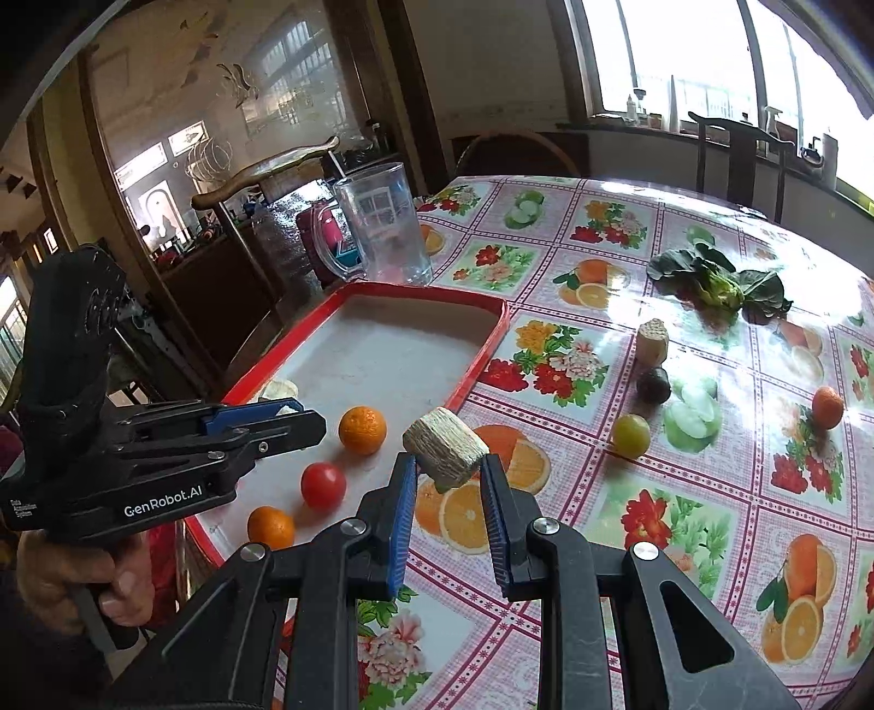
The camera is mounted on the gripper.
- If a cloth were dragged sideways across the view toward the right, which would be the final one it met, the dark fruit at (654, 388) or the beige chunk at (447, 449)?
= the dark fruit
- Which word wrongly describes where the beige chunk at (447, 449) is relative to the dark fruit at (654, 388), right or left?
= right
